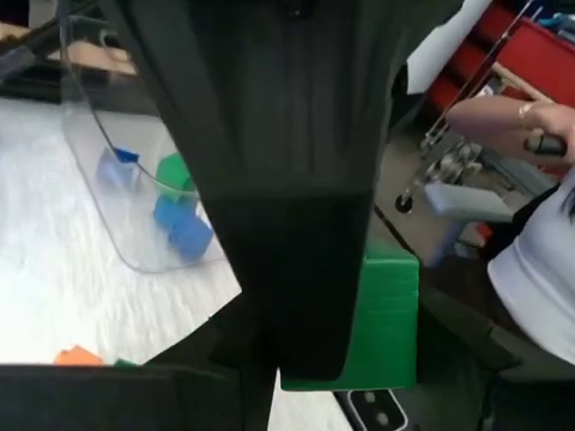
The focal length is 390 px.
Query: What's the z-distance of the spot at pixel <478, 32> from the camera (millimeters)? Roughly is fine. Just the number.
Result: 2374
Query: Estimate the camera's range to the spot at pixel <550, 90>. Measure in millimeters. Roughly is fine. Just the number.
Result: 1459
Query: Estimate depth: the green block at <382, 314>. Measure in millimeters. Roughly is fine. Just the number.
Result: 81
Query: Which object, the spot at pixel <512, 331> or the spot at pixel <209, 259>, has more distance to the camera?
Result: spot at pixel <512, 331>
